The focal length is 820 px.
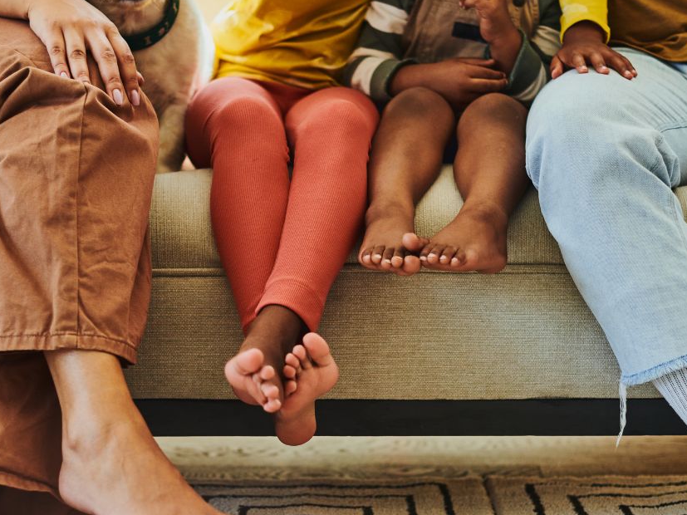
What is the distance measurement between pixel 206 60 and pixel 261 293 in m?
0.59

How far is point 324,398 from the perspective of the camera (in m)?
1.06

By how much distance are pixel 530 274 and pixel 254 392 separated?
16.0 inches

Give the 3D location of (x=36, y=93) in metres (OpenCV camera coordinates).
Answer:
(-0.32, -0.17, 0.87)

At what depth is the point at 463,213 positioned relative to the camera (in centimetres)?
100

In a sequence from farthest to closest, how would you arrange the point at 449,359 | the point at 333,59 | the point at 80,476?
1. the point at 333,59
2. the point at 449,359
3. the point at 80,476

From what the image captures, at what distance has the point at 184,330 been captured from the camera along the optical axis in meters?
1.05

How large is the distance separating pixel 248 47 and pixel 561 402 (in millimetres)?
760

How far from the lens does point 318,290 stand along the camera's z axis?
0.94m

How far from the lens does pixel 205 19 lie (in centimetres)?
174

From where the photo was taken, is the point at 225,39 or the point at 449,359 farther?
the point at 225,39

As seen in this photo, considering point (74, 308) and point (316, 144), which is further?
point (316, 144)

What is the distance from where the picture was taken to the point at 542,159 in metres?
0.97

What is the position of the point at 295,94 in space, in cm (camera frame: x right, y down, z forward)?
(-8, -26, 132)

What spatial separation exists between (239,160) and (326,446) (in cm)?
55

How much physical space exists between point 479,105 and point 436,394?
42 cm

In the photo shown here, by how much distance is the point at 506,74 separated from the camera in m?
1.25

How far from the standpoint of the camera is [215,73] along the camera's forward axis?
4.72ft

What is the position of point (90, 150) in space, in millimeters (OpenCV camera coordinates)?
(-259, -109, 850)

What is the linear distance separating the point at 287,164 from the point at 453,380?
1.19ft

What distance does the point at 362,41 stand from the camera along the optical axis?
53.0 inches

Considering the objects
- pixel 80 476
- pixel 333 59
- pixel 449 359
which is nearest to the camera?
pixel 80 476
